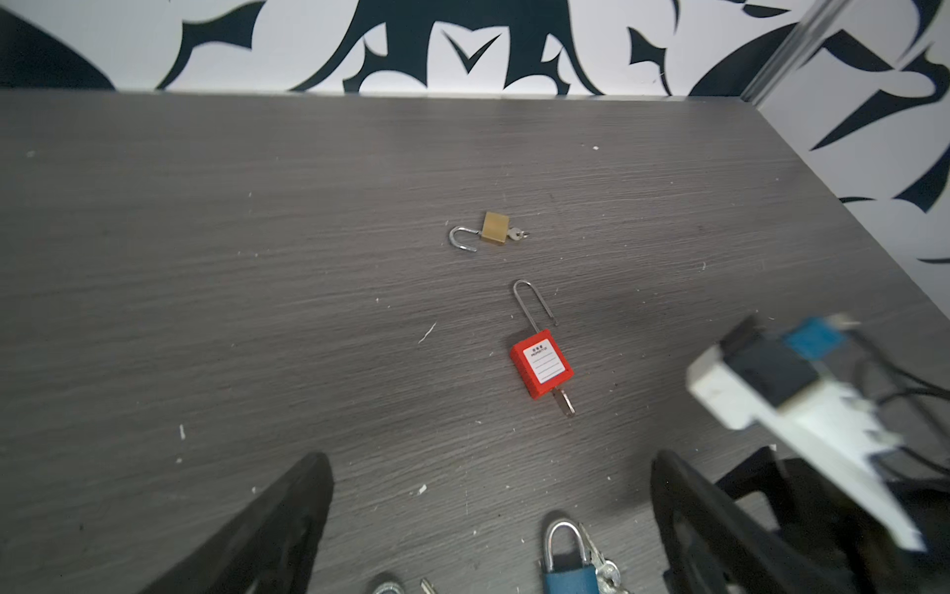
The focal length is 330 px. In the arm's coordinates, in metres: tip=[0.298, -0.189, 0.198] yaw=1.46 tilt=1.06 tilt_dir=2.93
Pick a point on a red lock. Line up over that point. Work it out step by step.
Red lock: pixel (541, 367)
Spot straight below the gripper: (441, 503)
Offset right in the picture ≈ 0.078 m
Offset up in the picture ≈ 0.094 m
Picture right, in the arm's axes = (cos(yaw), sin(yaw)) = (cos(1.46), sin(1.46)) = (0.111, 0.994)
Picture up, in the arm's axes = (-sin(yaw), cos(yaw)) = (-0.994, 0.111)
Move = offset right × picture right + offset up × picture up = 0.078 × (0.111, 0.994) + 0.094 × (-0.994, 0.111) = (-0.085, 0.088) m
New position = tip + move = (0.298, -0.189) + (-0.085, 0.088) = (0.213, -0.101) m
Length of the move = √((-0.085)² + 0.088²) = 0.122 m
Already lined up (within 0.02 m)? 0.122 ≥ 0.02, so no
